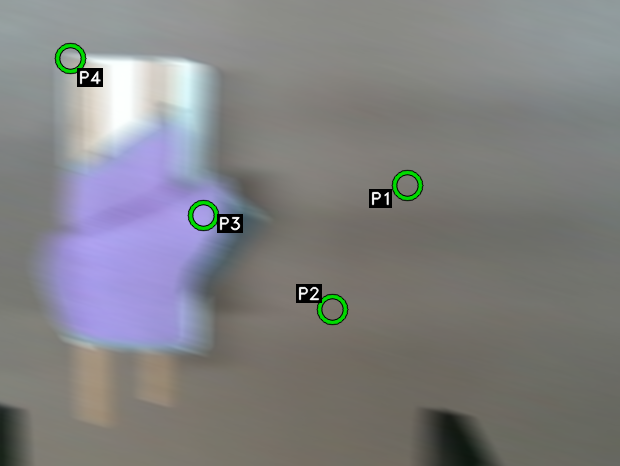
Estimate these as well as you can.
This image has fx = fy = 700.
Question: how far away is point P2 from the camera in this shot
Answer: 598 mm.

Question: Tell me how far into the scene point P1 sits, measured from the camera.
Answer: 578 mm.

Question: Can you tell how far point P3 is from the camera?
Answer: 456 mm.

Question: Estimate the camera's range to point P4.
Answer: 525 mm.

